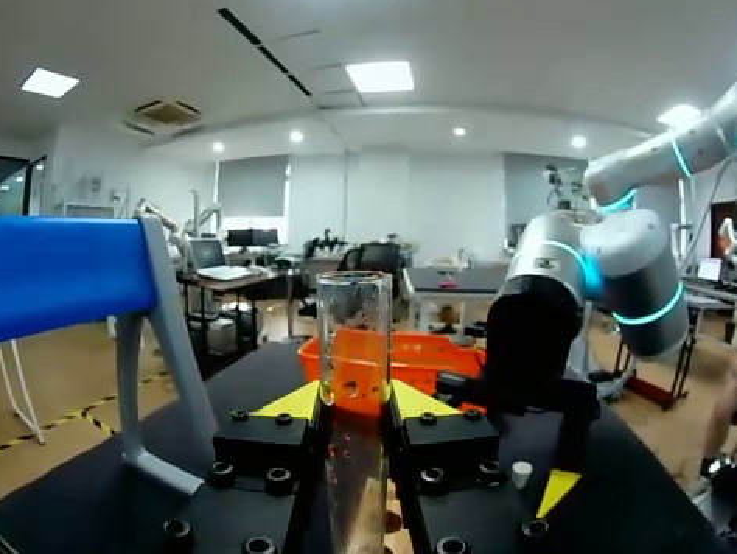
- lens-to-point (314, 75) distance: 2.79 m
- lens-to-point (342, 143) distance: 4.89 m
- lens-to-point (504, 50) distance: 2.12 m
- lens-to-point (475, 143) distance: 4.59 m
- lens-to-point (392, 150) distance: 5.06 m
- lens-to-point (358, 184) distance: 5.19 m
